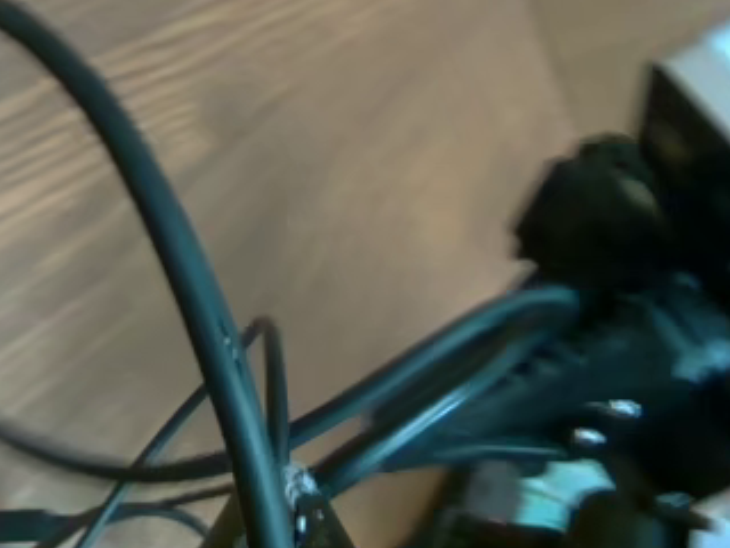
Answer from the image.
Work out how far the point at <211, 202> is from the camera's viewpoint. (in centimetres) Maybe 40.4cm.
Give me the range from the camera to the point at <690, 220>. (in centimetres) Around 19.7cm.
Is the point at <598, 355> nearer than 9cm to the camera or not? no
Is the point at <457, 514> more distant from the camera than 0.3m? yes
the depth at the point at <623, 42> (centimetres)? I'd estimate 83.1cm.
